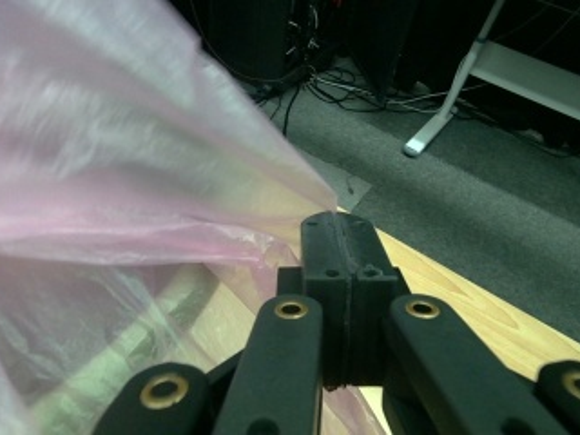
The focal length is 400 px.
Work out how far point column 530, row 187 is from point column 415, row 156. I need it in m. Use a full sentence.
A straight line from point column 530, row 187 to point column 415, row 156 would be 0.48 m long.
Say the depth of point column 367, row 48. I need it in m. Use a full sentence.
The picture puts point column 367, row 48 at a depth of 1.71 m.
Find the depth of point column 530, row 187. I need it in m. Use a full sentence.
In this image, the depth of point column 530, row 187 is roughly 1.57 m.
